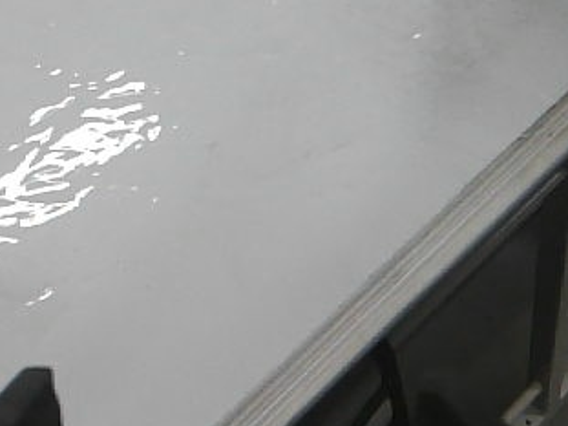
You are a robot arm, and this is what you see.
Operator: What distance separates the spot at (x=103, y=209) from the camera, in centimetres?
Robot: 30
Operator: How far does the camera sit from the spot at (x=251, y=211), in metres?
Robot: 0.33
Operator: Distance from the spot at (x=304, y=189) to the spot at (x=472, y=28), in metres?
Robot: 0.10
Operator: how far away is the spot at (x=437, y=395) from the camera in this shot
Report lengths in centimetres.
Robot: 11
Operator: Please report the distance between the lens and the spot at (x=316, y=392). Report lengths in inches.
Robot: 13
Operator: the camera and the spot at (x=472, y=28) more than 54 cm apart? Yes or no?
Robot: No
